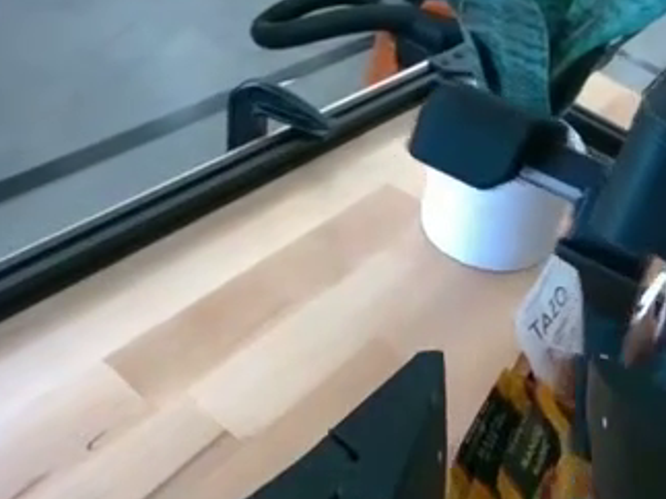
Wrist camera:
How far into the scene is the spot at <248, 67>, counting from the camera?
The spot at <248, 67> sits about 234.5 cm away.
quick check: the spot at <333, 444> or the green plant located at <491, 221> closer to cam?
The spot at <333, 444>, it seems.
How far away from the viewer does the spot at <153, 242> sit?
Close to 42.6 cm.
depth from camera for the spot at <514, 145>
I'd say 19.7 cm.
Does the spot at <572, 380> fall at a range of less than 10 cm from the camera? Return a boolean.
False
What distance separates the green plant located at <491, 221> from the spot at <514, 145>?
Best guess: 20.7 cm.
